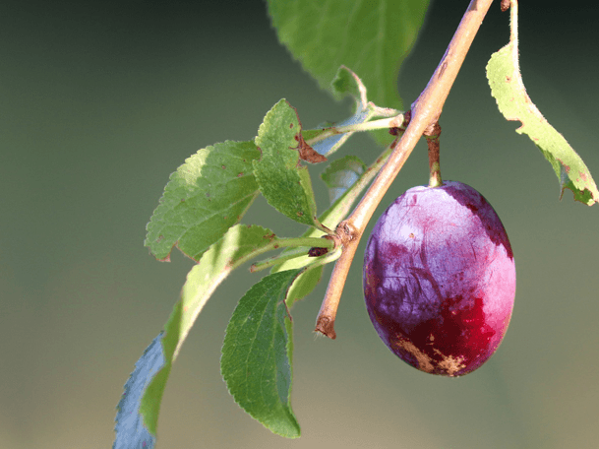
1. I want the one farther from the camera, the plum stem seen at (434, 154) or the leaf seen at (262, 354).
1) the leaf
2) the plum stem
2
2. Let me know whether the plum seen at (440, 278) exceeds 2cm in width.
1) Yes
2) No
1
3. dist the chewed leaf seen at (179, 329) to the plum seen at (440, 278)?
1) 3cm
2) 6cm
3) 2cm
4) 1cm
2
